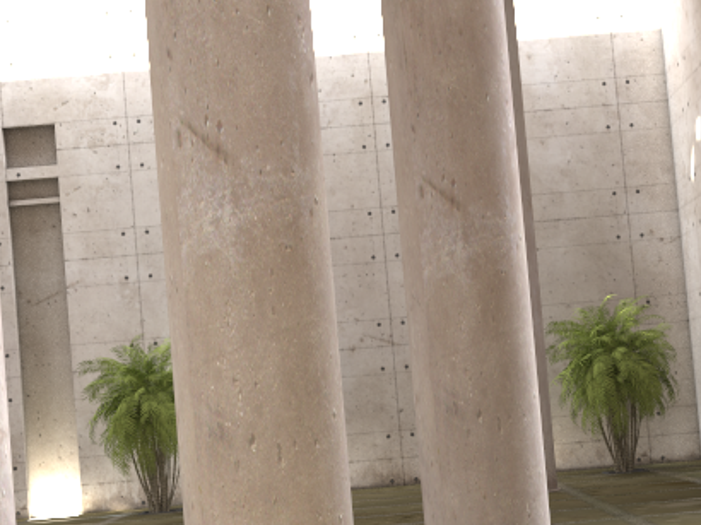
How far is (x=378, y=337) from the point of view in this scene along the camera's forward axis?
2854 cm

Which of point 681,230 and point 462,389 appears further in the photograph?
point 681,230

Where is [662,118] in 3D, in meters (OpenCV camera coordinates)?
(5.95, -2.73, 28.80)

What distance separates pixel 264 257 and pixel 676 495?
565 inches

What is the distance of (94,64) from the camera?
29.2 metres

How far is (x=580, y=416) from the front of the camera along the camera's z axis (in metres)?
28.3

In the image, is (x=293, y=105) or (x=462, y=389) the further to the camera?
(x=462, y=389)

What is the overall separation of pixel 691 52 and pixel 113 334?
11.8 m

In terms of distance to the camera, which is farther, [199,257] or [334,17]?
[334,17]

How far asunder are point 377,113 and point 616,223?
4998 mm

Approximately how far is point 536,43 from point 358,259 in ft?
17.5

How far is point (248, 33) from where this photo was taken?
7048 mm

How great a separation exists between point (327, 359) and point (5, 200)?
74.9 feet

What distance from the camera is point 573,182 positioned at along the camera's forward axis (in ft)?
94.2

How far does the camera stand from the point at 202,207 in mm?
6990

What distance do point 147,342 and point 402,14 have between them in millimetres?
19698

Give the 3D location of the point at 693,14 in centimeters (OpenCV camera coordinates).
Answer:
(592, -427, 2611)

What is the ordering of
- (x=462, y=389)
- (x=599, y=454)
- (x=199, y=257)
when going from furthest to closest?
(x=599, y=454) → (x=462, y=389) → (x=199, y=257)

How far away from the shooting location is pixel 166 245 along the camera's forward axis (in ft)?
23.5

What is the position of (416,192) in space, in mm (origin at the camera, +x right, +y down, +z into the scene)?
(415, -438, 9520)

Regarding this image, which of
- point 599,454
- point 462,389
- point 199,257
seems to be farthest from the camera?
point 599,454

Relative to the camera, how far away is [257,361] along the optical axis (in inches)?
271

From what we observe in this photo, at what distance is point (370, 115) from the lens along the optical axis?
28.9 m
